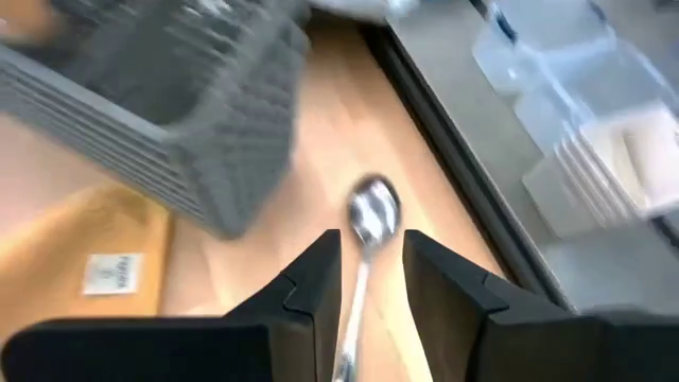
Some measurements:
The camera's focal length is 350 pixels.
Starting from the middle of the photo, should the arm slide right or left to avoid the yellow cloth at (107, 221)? right
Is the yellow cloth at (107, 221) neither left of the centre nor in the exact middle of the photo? no
